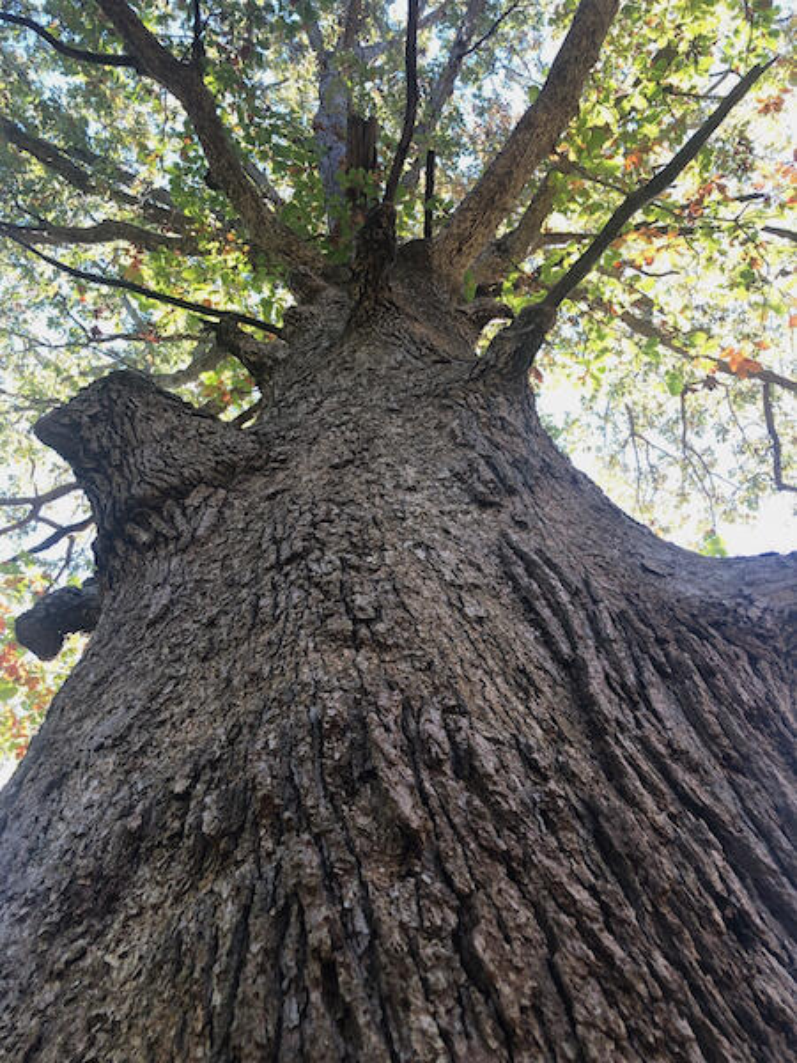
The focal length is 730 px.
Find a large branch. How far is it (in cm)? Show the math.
Position in the image: (542, 312)
Endpoints: (486, 372), (773, 61)
Size in pixels = √((773 − 486)² + (372 − 61)²) = 423 px
Physical size ≈ 221.1 cm
Depth = focal length × physical size ÷ size in pixels = 730 × 221.1 ÷ 423 = 381.6 cm
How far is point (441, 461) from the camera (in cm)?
328.2
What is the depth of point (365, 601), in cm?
251.4
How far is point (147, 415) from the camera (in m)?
3.757
